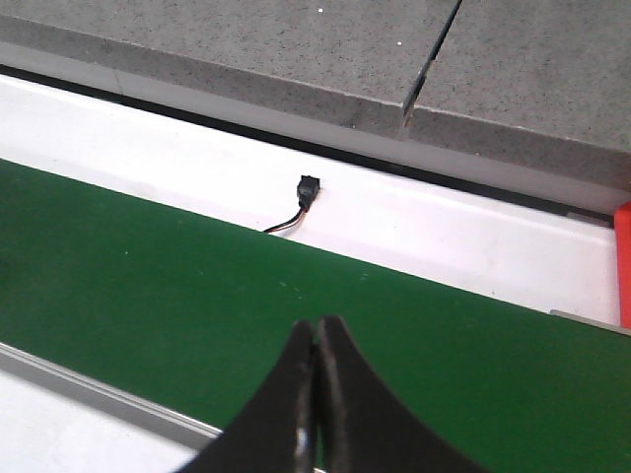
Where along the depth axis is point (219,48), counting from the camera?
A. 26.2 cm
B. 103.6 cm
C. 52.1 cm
C.

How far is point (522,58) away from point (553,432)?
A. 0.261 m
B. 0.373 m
B.

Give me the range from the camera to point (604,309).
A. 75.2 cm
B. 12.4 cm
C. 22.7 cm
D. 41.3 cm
D.

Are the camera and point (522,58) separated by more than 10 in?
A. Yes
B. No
A.

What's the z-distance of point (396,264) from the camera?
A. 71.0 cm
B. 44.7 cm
B.

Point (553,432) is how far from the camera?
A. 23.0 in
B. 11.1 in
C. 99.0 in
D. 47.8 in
B.

